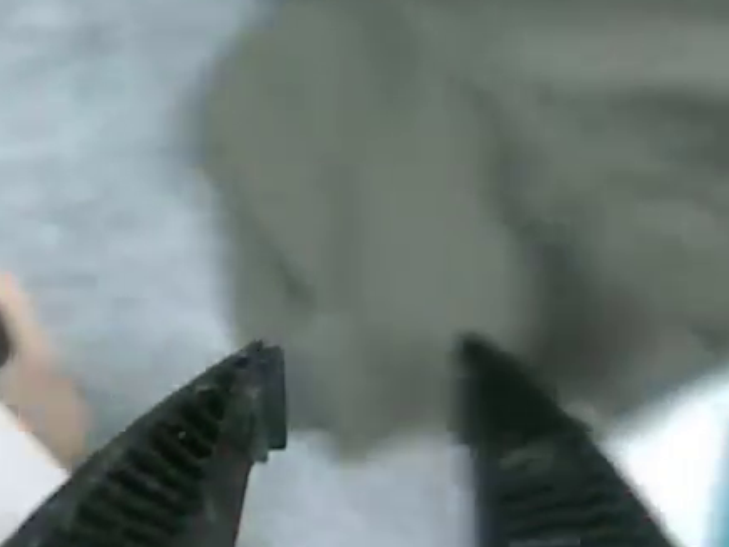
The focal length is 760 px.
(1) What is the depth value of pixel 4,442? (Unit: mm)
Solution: ~173 millimeters
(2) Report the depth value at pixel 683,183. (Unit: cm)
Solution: ~19.0 centimeters
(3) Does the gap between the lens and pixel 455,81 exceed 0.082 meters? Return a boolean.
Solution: True
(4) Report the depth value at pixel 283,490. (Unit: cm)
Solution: ~22.1 centimeters
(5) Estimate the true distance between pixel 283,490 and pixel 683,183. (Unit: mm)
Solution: ~136 millimeters
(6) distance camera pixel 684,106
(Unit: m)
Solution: ~0.182 meters
